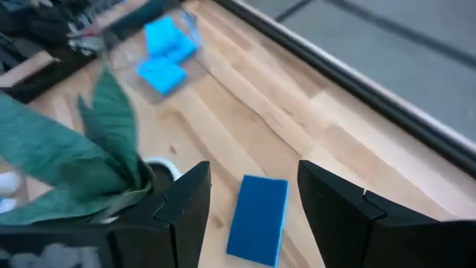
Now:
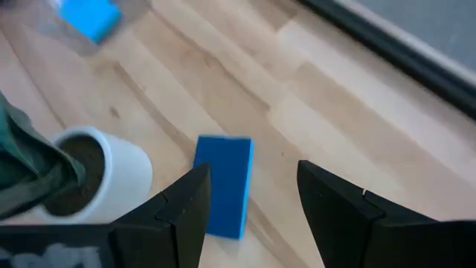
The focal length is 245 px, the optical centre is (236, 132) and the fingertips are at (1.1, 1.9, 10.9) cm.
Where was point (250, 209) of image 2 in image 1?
[285, 243]
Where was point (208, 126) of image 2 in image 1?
[252, 169]
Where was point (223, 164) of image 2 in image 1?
[263, 201]
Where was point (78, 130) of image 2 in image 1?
[146, 160]
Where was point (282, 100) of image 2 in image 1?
[315, 153]
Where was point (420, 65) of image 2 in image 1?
[429, 133]
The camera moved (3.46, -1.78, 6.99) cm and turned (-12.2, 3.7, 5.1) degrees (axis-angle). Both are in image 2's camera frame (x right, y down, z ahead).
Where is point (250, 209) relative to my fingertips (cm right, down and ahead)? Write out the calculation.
In image 1: (285, 243)
Lens distortion: small
Without the rotation = (285, 243) rotated by (12.2, -3.7, -5.1) degrees = (273, 180)
Parallax in y = 180 − 209 = -29 px
Pixels from centre = 180 − 132 = 48 px
Depth = (focal length × move down − pixels from centre × move ahead) / parallax = (245 × (-1.78) − 48 × 6.99) / (-29) = (-436.1 − 335.52) / (-29) = -771.62 / (-29) = 26.6 cm
Right of the camera = (x − centre x) × depth / focal length = (250 − 236) × 26.6 / 245 = 1.5 cm
Down from the camera = (y − centre y) × depth / focal length = (209 − 132) × 26.6 / 245 = 8.4 cm
Offset = (right, down, depth) − fingertips = (1.5, 8.4, 26.6) − (1.1, 1.9, 10.9) = (0.4, 6.5, 15.7) cm
Between the fingers? no
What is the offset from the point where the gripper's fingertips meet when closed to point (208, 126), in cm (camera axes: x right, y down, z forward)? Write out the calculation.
In image 1: (252, 169)
Lens distortion: small
Without the rotation = (252, 169) rotated by (12.2, -3.7, -5.1) degrees = (237, 116)
Parallax in x = 237 − 208 = 29 px
Pixels from centre = 237 − 236 = 1 px
Depth = (focal length × move right − pixels from centre × move ahead) / parallax = (245 × 3.46 − 1 × 6.99) / 29 = (847.7 − 6.99) / 29 = 840.71 / 29 = 29.0 cm
Right of the camera = (x − centre x) × depth / focal length = (208 − 236) × 29.0 / 245 = -3.3 cm
Down from the camera = (y − centre y) × depth / focal length = (126 − 132) × 29.0 / 245 = -0.7 cm
Offset = (right, down, depth) − fingertips = (-3.3, -0.7, 29.0) − (1.1, 1.9, 10.9) = (-4.4, -2.6, 18.1) cm
Between the fingers? no
